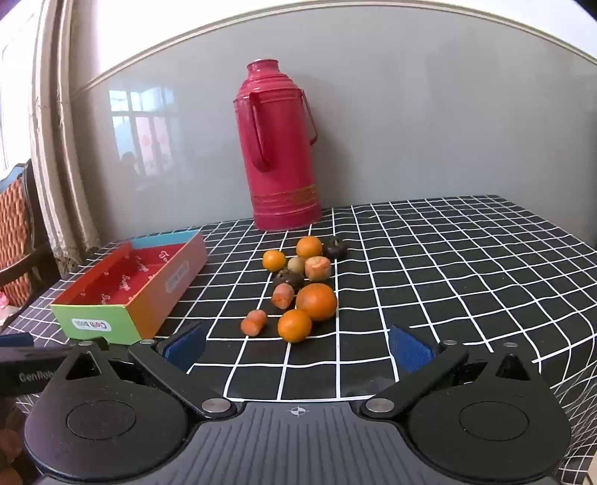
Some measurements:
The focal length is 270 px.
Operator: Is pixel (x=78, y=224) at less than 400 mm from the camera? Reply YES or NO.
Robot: NO.
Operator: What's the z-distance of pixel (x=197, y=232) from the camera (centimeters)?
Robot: 46.2 cm.
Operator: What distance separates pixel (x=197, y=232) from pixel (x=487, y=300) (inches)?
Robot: 17.6 in.
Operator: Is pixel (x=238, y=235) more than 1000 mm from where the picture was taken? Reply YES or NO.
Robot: NO.
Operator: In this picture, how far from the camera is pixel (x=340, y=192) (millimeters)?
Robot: 693 mm.
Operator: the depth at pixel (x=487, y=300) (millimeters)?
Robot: 266 mm.
